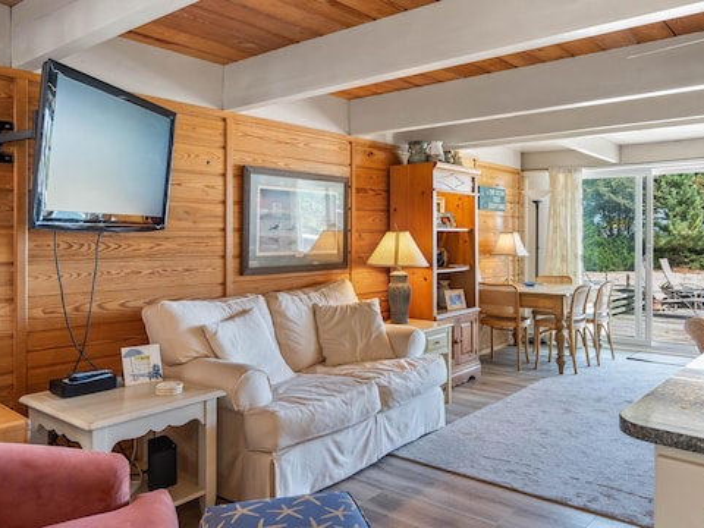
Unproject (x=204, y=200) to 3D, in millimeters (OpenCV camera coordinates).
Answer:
(-917, -397, 3570)

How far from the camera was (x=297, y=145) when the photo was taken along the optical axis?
4176 millimetres

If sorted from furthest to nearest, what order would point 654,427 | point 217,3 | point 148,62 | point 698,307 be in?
point 698,307 → point 148,62 → point 217,3 → point 654,427

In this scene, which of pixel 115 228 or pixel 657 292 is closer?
pixel 115 228

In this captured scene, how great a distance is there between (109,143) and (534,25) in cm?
193

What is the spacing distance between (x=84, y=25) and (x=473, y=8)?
63.4 inches

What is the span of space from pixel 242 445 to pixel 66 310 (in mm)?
1157

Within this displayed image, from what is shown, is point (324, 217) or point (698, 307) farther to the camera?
point (698, 307)

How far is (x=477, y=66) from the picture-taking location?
12.0ft

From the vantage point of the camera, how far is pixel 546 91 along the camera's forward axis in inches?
140

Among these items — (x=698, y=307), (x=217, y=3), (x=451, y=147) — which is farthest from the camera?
(x=698, y=307)

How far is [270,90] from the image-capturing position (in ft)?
11.1

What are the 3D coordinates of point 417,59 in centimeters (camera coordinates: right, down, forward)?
(31, -97, 271)

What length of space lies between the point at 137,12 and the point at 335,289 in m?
2.49

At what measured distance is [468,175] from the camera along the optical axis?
526 cm

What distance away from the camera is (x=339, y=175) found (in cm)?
453

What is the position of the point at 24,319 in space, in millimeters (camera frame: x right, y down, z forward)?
(-1594, 268, 2805)

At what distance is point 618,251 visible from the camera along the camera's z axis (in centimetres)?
679

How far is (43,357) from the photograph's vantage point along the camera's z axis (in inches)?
114

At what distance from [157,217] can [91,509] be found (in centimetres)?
170

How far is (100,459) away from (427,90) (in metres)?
3.30

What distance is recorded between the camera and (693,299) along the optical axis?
6.51 m

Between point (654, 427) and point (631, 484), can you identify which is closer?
point (654, 427)
